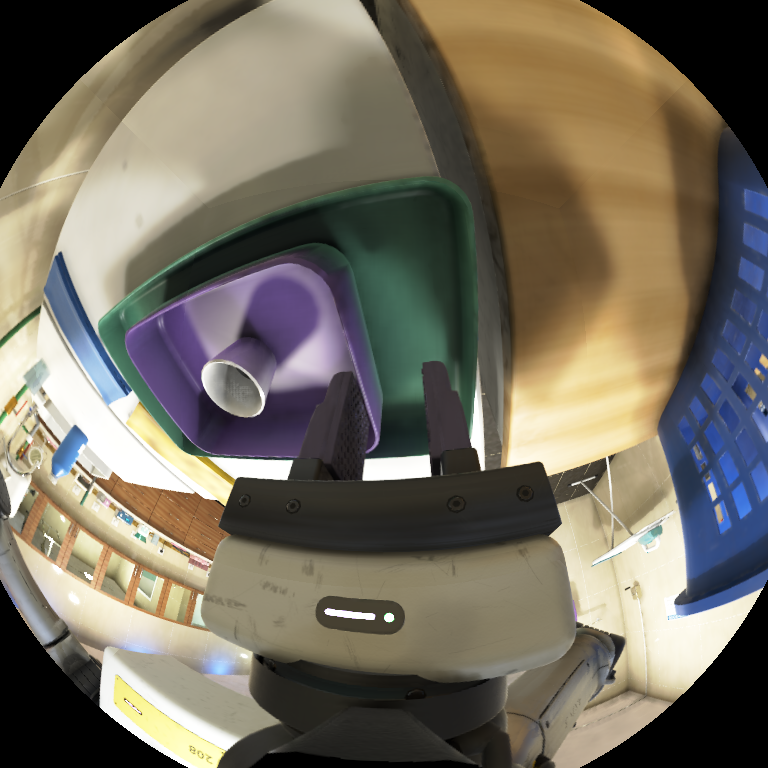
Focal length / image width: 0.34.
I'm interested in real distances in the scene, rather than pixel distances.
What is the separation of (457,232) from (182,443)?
1.204ft

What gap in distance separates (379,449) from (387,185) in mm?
199

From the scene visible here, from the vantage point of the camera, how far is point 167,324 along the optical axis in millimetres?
178

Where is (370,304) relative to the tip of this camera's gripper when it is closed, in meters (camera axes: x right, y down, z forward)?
(-0.014, -0.060, 0.040)

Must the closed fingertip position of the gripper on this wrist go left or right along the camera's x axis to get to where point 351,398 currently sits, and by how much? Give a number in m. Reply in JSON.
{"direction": "left", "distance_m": 0.019}

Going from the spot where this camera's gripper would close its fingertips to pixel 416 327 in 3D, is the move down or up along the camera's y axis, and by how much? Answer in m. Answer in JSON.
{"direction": "up", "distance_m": 0.046}

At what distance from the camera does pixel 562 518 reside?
2165 millimetres

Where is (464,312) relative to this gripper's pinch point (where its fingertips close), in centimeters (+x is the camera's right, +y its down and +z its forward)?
(4.7, -5.2, 2.7)

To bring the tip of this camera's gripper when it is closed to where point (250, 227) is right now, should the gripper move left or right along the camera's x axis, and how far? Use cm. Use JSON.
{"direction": "left", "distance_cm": 7.8}

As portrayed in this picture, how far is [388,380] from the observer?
21.2cm

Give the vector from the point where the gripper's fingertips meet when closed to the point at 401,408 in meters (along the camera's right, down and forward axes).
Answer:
(0.011, 0.016, 0.101)

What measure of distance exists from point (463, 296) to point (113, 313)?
329 millimetres

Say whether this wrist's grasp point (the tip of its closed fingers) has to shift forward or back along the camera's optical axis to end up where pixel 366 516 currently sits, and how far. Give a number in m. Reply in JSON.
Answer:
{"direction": "back", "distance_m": 0.073}

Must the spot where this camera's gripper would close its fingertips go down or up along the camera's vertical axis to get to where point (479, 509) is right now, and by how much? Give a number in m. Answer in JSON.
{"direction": "down", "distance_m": 0.024}

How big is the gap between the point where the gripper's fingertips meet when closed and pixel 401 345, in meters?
0.070

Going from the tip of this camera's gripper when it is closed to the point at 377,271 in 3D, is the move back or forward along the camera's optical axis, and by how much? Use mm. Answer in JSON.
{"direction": "forward", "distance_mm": 25}

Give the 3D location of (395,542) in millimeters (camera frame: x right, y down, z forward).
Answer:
(3, 36, 52)

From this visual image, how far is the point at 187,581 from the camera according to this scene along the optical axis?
1.924 metres

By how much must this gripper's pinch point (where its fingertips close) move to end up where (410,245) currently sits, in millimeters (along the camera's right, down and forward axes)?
(12, -91, 13)

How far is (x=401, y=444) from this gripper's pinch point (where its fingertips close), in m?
0.107
